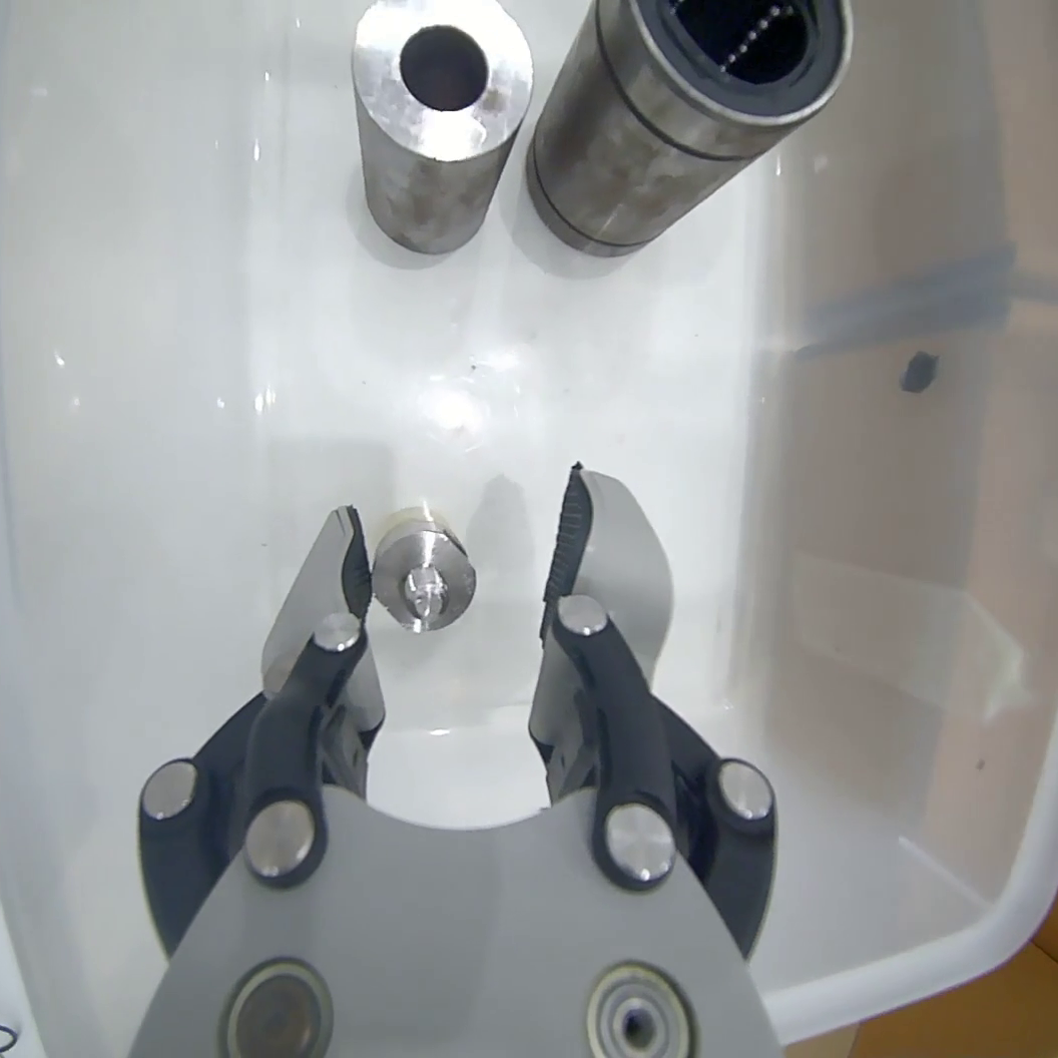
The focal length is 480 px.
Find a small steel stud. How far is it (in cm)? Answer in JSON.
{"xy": [421, 595], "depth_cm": 11.1}
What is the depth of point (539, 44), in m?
0.144
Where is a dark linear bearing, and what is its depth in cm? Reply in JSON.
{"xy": [691, 108], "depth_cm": 8.4}
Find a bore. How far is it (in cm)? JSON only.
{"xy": [444, 68], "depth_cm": 9.9}
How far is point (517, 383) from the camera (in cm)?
15.8
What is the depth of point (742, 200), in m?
0.160
